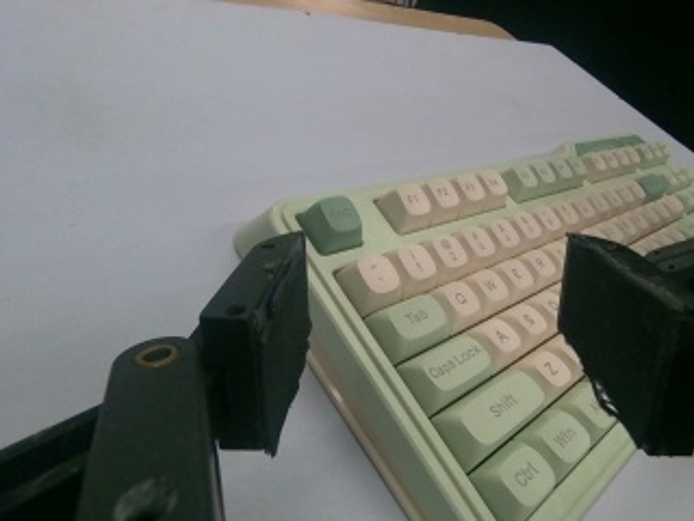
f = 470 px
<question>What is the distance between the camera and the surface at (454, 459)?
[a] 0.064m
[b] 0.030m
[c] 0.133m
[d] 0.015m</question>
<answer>[c] 0.133m</answer>
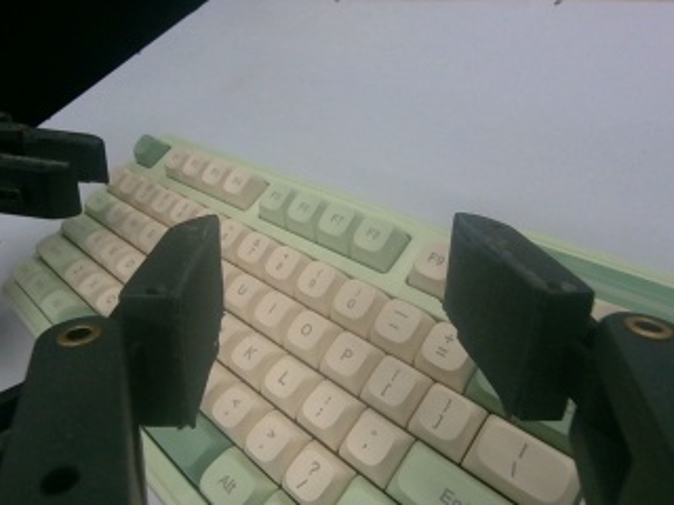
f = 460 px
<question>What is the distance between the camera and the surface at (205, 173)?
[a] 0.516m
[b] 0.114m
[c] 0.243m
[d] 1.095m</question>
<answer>[c] 0.243m</answer>
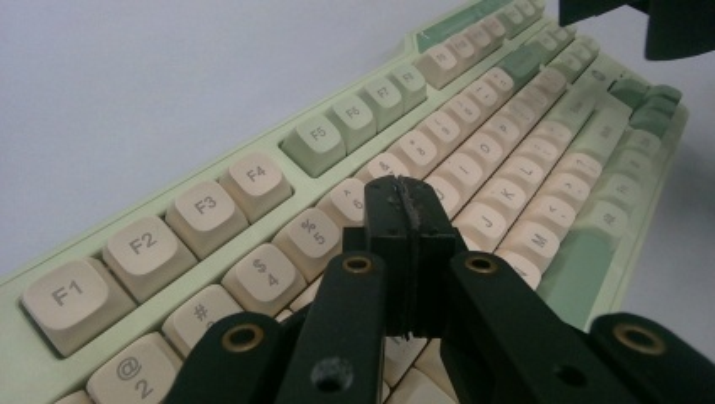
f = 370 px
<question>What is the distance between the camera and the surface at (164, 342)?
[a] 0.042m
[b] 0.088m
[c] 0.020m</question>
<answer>[b] 0.088m</answer>
